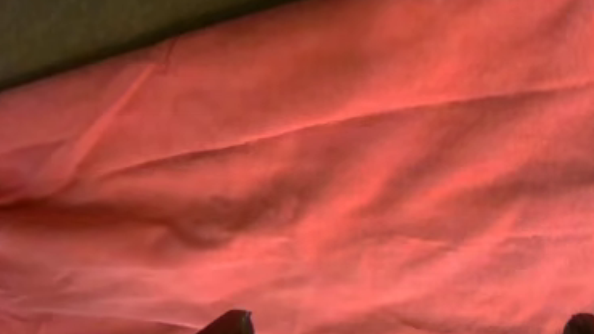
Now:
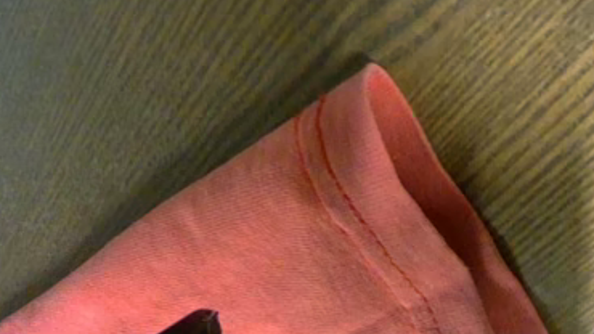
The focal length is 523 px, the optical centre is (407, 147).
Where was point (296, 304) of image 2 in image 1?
[528, 64]
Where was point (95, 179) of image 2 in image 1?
out of view
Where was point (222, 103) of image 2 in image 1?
out of view
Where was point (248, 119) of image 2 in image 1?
out of view
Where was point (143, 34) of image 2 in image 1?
out of view
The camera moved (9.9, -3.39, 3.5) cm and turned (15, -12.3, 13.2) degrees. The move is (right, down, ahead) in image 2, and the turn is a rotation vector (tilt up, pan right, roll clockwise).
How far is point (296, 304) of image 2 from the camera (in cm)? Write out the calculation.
In image 1: (528, 64)
Lens distortion: small
Corrected for the turn = (528, 64) rotated by (-15, 12.3, -13.2) degrees = (643, 160)
Parallax in x = 643 − 296 = 347 px
Pixels from centre = 643 − 407 = 236 px
Depth = (focal length × move right − pixels from centre × move ahead) ÷ parallax = (523 × 9.9 − 236 × 3.5) ÷ 347 = (5177.7 − 826) ÷ 347 = 4351.7 ÷ 347 = 12.5 cm
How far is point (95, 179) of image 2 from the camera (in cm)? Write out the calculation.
In image 1: out of view, so can't triangulate
Depth ≈ 15.6 cm
